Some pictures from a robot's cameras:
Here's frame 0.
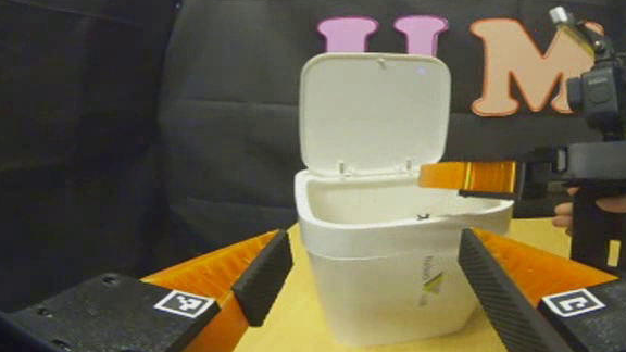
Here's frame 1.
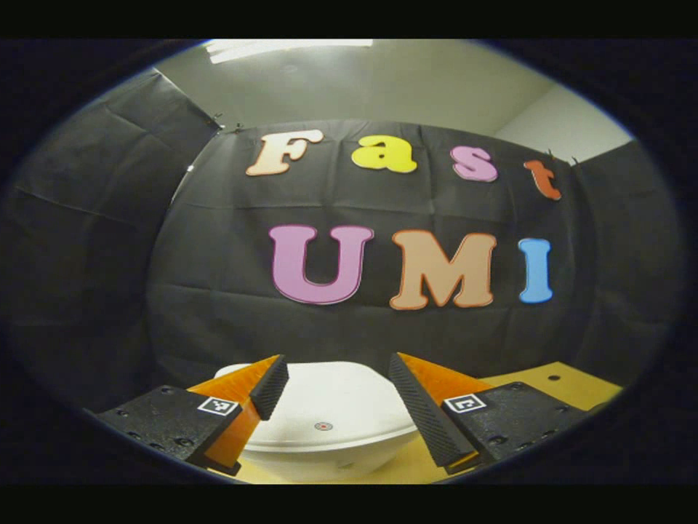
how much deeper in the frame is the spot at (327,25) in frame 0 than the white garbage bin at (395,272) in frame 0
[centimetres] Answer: 50.1 centimeters
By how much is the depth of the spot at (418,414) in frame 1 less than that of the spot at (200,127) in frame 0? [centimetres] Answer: 84.3 centimeters
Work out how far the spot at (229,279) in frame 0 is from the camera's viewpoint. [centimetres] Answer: 11.4 centimeters
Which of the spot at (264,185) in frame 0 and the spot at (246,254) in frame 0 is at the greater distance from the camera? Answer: the spot at (264,185) in frame 0
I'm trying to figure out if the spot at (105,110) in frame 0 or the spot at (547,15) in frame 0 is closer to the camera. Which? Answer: the spot at (547,15) in frame 0
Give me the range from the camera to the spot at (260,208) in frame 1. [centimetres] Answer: 72.9 centimeters
